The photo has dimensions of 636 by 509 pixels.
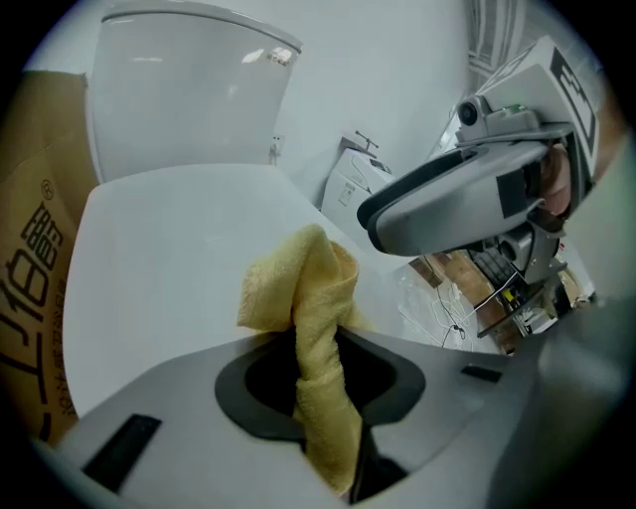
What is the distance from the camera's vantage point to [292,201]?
25.6 cm

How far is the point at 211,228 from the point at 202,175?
0.12 metres

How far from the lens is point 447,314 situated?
100.2 cm

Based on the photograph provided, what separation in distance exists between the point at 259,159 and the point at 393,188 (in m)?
0.34

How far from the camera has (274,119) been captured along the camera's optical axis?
260mm

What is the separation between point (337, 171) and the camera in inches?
28.90

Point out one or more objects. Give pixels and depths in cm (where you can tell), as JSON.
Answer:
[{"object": "cloth", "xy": [313, 317], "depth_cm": 9.2}, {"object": "lid", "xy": [170, 258]}]

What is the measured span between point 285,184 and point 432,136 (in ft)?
7.96

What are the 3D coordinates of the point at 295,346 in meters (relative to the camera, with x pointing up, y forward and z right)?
(-0.062, 0.091, -0.015)

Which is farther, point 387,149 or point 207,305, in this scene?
point 387,149

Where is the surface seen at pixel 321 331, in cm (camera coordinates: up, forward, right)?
(-5.0, 9.1, 0.3)

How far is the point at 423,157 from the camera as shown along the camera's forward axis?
5.454 ft

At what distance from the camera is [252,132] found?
0.827ft

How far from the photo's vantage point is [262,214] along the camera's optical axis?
0.21 metres

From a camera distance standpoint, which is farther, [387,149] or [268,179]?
[387,149]

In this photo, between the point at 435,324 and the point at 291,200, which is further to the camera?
the point at 435,324

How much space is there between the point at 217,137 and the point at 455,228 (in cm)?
36.5

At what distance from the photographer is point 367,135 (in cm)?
76.9
